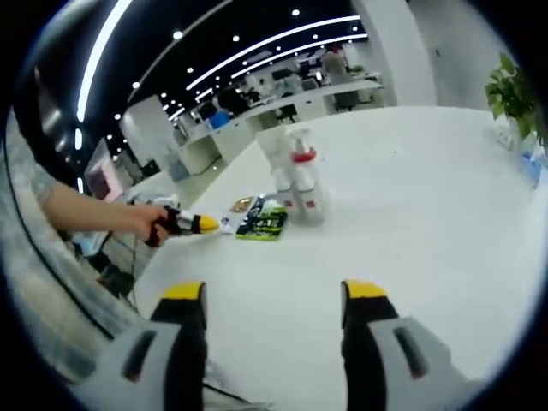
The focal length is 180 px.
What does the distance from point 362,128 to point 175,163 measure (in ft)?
14.159

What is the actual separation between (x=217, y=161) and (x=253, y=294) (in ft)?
12.743

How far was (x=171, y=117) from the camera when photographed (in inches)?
164.18

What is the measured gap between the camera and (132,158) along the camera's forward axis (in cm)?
393.6

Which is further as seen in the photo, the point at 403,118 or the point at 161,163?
the point at 161,163

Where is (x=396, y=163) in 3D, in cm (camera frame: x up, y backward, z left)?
(10.5, -37.6, -31.6)

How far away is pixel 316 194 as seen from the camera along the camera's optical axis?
302mm

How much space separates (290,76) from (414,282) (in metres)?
5.902

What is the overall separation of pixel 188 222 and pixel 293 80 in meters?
5.741

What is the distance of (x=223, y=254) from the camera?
0.369 metres

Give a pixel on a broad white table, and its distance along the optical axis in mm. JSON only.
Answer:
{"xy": [428, 197], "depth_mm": 259}

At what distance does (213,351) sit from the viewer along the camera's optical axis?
0.196 m

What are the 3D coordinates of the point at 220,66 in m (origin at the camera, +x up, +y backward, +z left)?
(4.012, -3.921, 1.571)

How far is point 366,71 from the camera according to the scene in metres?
3.401

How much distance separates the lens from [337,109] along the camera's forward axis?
282.7 cm

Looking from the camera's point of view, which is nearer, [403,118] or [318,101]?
[403,118]

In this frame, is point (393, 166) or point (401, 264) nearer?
point (401, 264)

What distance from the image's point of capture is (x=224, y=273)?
324 mm
